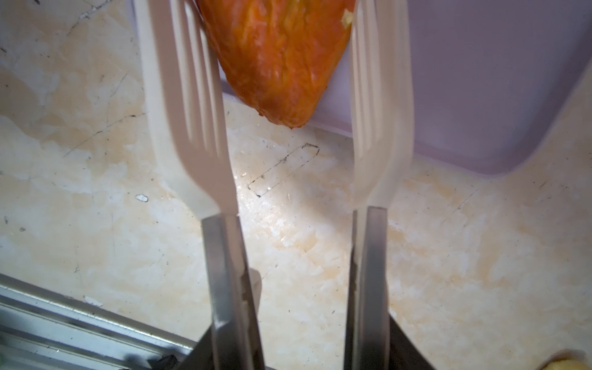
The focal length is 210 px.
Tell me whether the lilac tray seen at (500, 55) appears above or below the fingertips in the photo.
above
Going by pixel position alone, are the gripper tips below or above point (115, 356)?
above
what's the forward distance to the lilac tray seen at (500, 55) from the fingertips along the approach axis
approx. 9.3cm
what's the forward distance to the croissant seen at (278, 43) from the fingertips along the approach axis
approx. 3.9cm
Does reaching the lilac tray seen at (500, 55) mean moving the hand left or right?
right
